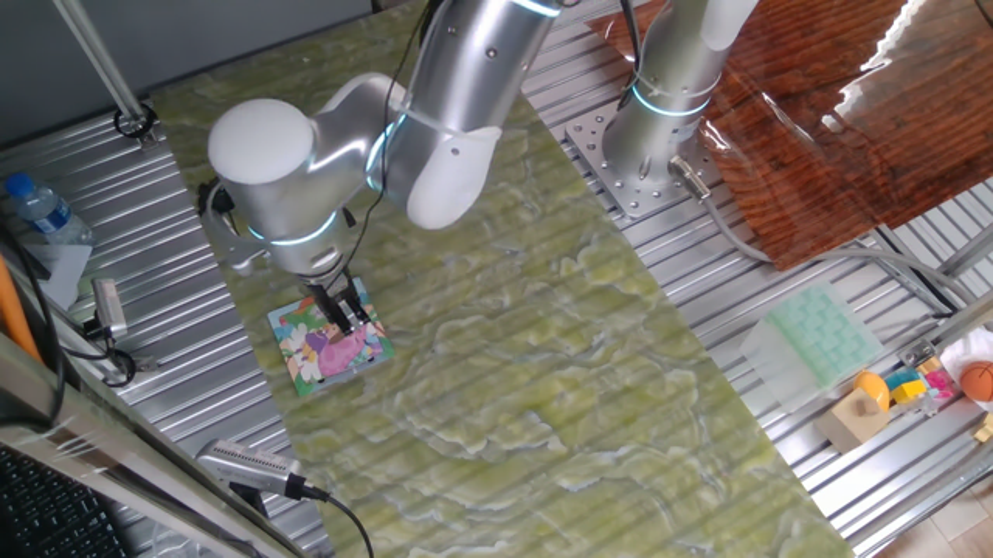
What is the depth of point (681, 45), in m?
0.975
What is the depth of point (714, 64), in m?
1.004
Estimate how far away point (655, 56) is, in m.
1.019
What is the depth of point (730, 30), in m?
0.944
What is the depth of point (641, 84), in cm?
107.9
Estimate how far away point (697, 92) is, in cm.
104.6
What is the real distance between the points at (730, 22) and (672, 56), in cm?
9.5
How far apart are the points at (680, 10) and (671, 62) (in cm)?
8.5
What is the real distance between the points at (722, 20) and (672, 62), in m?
0.106
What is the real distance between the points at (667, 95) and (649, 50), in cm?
7.1
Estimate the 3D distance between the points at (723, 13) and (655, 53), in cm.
13.6
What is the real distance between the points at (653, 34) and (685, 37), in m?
0.063
